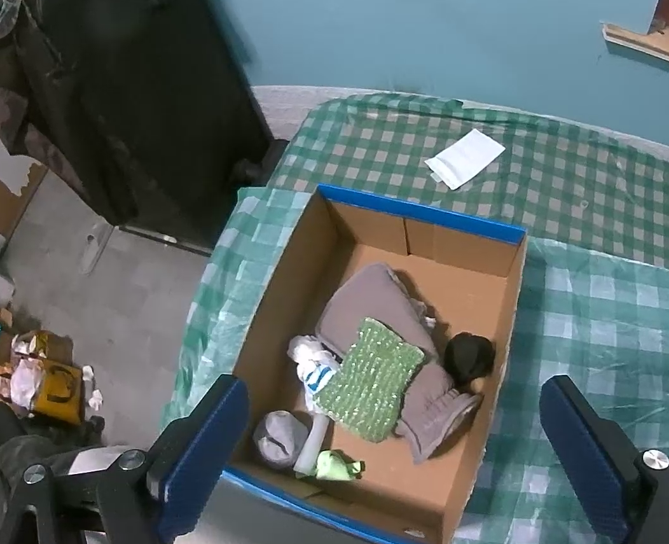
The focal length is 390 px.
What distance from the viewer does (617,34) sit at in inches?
21.29

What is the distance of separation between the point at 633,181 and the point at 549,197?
270 mm

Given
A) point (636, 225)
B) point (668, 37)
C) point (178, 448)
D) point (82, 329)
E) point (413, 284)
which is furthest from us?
point (82, 329)

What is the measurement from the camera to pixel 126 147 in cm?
80.9

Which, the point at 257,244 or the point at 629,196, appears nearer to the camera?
the point at 257,244

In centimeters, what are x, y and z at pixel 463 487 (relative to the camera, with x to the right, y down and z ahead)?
(10.3, 18.2, 27.9)

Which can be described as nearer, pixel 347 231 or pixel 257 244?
pixel 347 231

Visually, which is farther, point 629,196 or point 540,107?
point 540,107

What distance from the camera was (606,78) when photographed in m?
0.675

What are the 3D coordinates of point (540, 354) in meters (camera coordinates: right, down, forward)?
(0.227, 0.094, 0.383)

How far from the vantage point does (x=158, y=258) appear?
59.06 inches

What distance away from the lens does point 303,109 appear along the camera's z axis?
1206 mm

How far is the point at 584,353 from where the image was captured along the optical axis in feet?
1.210

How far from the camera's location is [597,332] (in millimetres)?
374

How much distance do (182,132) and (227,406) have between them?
1.030 meters

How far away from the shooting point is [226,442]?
98 millimetres

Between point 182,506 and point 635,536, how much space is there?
92mm

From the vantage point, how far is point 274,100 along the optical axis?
1205mm

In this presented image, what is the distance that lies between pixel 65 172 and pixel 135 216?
1.296ft

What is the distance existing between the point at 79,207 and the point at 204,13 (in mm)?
1473

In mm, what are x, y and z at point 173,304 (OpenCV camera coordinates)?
(-609, 120, 1382)

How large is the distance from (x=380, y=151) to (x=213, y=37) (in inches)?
23.23

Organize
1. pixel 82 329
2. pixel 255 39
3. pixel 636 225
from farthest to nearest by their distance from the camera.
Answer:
1. pixel 82 329
2. pixel 255 39
3. pixel 636 225
